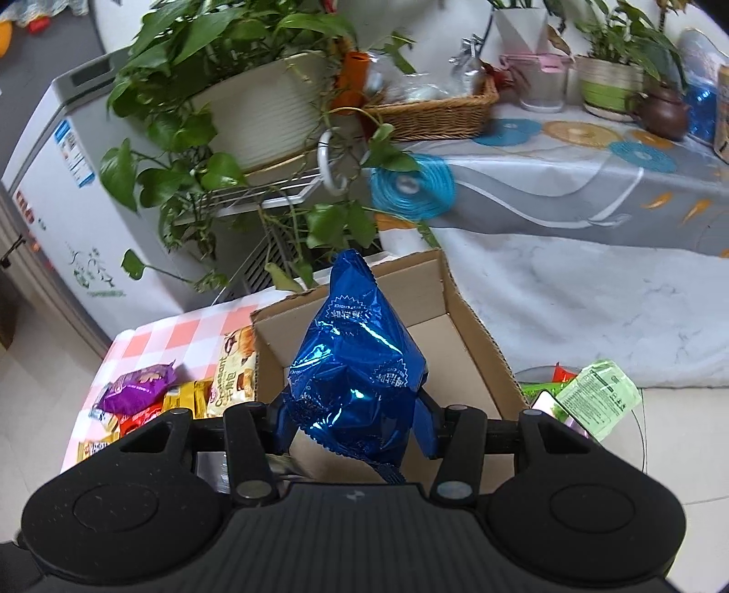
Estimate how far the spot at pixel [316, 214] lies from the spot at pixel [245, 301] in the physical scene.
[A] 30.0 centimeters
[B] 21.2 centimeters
[B] 21.2 centimeters
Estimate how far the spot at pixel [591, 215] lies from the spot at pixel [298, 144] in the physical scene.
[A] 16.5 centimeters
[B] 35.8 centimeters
[B] 35.8 centimeters
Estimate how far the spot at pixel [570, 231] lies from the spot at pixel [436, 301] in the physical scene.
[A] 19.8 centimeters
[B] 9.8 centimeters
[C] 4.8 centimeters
[A] 19.8 centimeters
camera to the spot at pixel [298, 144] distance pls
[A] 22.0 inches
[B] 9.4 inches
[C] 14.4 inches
[C] 14.4 inches
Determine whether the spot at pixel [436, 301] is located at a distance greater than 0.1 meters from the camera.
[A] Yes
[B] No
[A] Yes
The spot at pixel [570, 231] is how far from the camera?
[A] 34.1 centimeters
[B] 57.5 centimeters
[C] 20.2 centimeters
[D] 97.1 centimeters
[A] 34.1 centimeters
